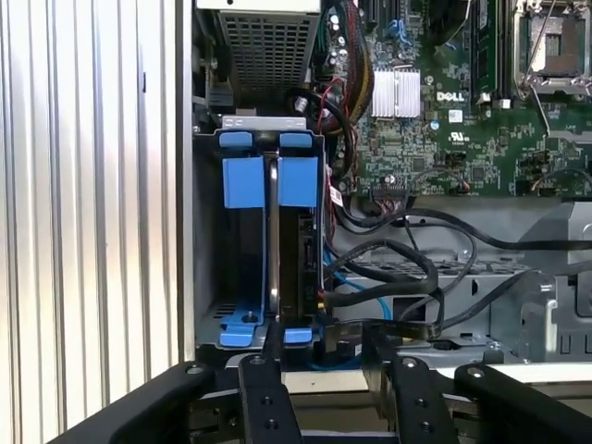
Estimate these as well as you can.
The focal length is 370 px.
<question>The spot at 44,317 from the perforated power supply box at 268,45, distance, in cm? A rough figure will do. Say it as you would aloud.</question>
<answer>Thirty-one centimetres.</answer>
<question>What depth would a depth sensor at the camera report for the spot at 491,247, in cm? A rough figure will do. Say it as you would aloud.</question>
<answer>Thirty-five centimetres.</answer>
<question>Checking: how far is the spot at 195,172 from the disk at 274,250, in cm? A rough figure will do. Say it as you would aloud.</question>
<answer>Six centimetres.</answer>
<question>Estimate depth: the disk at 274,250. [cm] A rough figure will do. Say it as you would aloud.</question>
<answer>Twenty centimetres.</answer>
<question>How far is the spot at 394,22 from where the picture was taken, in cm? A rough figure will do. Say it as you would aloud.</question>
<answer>Thirty-two centimetres.</answer>
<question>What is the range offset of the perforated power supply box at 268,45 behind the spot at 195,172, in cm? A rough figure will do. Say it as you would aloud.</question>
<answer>Four centimetres.</answer>
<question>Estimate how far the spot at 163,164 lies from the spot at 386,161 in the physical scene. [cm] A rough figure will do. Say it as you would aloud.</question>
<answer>Twenty-one centimetres.</answer>
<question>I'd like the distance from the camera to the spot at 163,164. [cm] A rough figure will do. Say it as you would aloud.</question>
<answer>Thirty-four centimetres.</answer>
